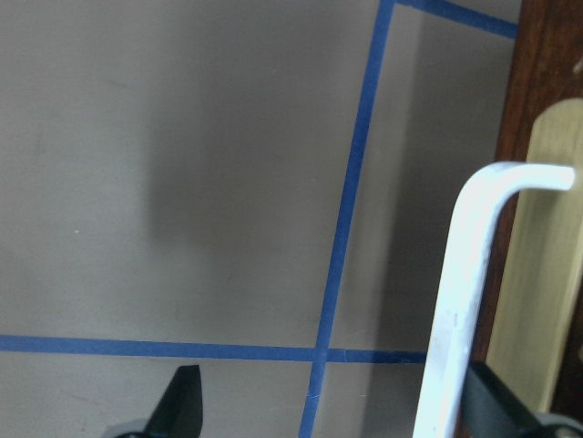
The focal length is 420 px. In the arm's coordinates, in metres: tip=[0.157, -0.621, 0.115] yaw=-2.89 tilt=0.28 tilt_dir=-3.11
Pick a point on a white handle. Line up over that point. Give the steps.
White handle: pixel (465, 301)
Where the gripper would land: (263, 278)
Error right in the image ≈ 0.032 m
Error up in the image ≈ 0.037 m (measured parallel to the ground, though from here the point appears below the landing spot)
Image right, in the arm's axes = (cos(yaw), sin(yaw)) = (cos(-2.89), sin(-2.89)) = (-0.969, -0.249)
Image up, in the arm's axes = (-sin(yaw), cos(yaw)) = (0.249, -0.969)
Move = error right · image right + error up · image up = 0.032 · (-0.969, -0.249) + 0.037 · (0.249, -0.969) = (-0.022, -0.044) m
Target = tip + move = (0.157, -0.621) + (-0.022, -0.044) = (0.135, -0.665) m
Length of the move = √((-0.022)² + (-0.044)²) = 0.049 m
Lined up before moving (within 0.02 m)? 0.049 ≥ 0.02, so no
